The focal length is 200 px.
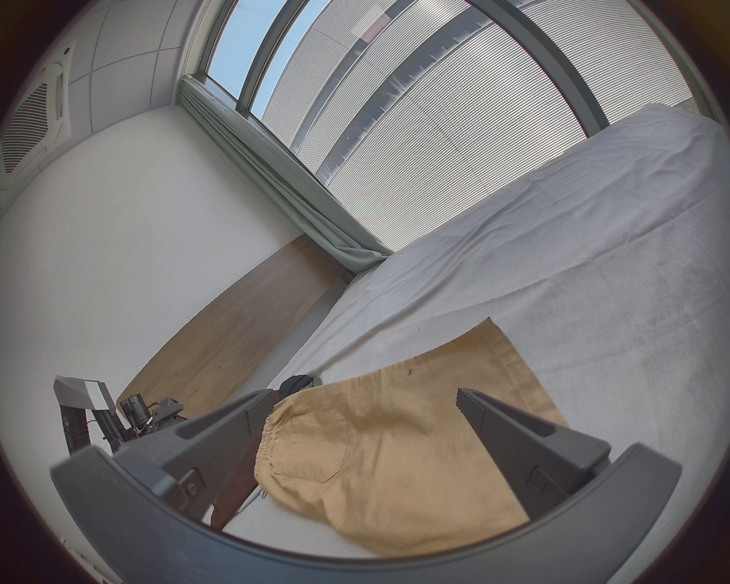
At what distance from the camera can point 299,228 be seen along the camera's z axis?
47.83 inches

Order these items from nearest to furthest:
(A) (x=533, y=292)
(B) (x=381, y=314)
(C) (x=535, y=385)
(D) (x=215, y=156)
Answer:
(C) (x=535, y=385) < (A) (x=533, y=292) < (B) (x=381, y=314) < (D) (x=215, y=156)

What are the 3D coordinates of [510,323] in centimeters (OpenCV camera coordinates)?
(19.7, 4.2, 22.7)

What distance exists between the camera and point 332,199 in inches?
42.42

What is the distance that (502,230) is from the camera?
42.2 centimetres

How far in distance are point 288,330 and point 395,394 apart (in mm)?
870

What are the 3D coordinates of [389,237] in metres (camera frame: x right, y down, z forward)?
(0.152, -0.333, 1.156)

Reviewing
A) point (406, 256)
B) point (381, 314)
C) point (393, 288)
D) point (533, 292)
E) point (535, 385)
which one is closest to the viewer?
point (535, 385)

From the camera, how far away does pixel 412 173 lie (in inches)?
34.58

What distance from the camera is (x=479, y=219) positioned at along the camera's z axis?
1.910ft

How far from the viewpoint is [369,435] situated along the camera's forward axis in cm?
24.3

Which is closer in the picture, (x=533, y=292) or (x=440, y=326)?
(x=533, y=292)

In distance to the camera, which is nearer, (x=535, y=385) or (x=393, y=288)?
(x=535, y=385)

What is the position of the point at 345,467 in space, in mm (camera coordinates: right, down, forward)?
(-25, 241, 214)

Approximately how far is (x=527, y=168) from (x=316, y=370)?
117.5 cm

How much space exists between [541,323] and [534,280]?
0.088 metres

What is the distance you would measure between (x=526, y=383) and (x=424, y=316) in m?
0.257

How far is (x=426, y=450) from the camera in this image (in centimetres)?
17.3

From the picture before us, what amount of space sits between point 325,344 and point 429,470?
1.975ft

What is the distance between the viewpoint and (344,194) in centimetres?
109.3

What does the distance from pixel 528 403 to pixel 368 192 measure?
3.677ft

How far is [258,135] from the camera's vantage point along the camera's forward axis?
0.943 m
